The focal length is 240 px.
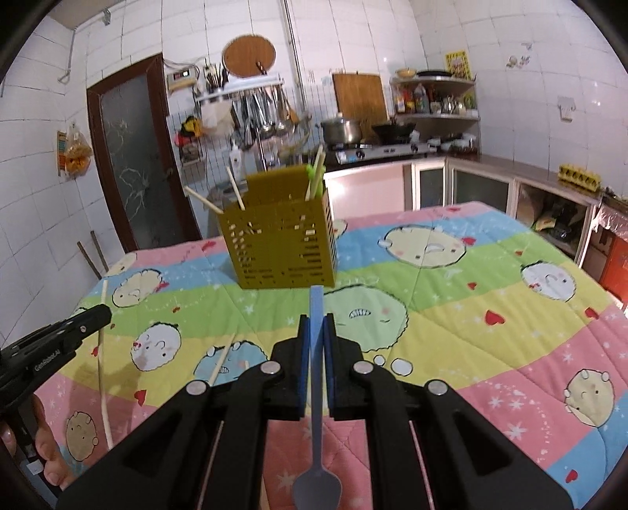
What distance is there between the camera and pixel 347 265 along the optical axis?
0.386 m

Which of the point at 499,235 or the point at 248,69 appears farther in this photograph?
the point at 248,69

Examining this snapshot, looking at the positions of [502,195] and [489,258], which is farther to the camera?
[502,195]

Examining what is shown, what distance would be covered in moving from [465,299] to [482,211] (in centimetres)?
31.5

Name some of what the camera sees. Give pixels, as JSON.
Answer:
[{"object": "blue spoon", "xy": [316, 309]}]

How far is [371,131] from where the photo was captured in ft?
5.100

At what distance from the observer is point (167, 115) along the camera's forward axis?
119.2 cm

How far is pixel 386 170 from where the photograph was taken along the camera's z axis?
135.1 cm

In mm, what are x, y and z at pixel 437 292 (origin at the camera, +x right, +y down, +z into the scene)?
(160, 46, 285)

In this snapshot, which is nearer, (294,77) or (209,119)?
(209,119)

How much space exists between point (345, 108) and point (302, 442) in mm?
1922

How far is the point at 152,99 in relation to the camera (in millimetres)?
1095

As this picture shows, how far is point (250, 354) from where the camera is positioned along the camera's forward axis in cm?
25.4

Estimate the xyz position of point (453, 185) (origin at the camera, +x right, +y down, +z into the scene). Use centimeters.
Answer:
(95.7, -49.7, 142.3)

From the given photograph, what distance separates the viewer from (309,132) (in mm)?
1550

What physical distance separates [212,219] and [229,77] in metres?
1.035

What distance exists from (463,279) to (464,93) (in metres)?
2.069

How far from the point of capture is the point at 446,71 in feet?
4.279
